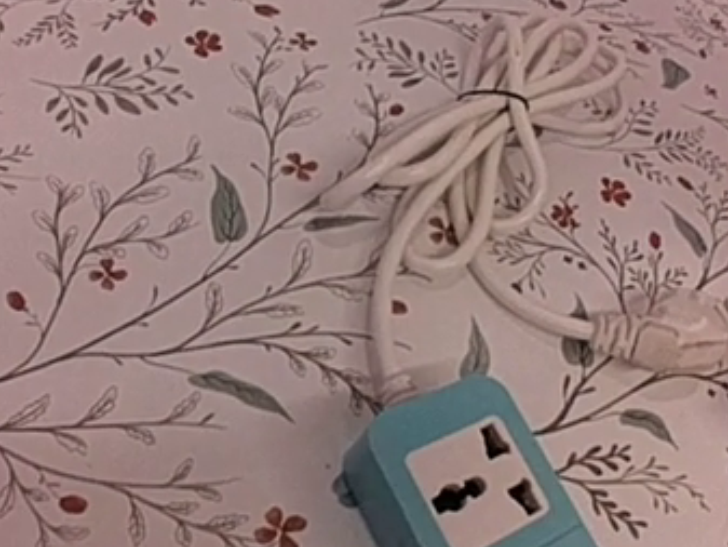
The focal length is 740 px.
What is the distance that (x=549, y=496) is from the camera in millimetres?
205

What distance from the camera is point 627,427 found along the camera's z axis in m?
0.258

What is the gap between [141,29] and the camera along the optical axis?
306 mm

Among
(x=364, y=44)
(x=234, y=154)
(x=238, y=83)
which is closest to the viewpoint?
(x=234, y=154)

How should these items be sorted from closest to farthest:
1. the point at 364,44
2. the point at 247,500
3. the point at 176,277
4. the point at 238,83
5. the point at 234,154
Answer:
the point at 247,500
the point at 176,277
the point at 234,154
the point at 238,83
the point at 364,44

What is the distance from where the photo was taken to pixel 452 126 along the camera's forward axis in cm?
27.6

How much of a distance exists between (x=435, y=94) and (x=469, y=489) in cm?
19.1

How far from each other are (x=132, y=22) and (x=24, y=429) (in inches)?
7.45

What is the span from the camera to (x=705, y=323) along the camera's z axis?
25.3cm

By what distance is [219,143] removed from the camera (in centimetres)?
28.3

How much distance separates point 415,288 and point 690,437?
0.402 feet

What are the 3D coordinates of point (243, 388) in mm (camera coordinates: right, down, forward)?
(-39, 37, 233)

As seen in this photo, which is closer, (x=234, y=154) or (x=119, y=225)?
(x=119, y=225)

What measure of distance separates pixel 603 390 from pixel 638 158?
13.3 cm

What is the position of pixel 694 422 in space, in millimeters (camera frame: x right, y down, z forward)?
(129, 60, 266)

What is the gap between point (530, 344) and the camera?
0.878ft

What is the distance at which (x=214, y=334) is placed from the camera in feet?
0.790

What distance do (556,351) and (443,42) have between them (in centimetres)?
16.8

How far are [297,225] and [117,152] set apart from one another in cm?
7.5

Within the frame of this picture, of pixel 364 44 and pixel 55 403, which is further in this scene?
pixel 364 44

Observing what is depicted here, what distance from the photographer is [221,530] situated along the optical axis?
20.7 cm

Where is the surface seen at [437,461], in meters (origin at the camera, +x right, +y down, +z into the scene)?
(0.020, 0.053, 0.202)

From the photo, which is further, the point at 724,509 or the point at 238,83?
the point at 238,83
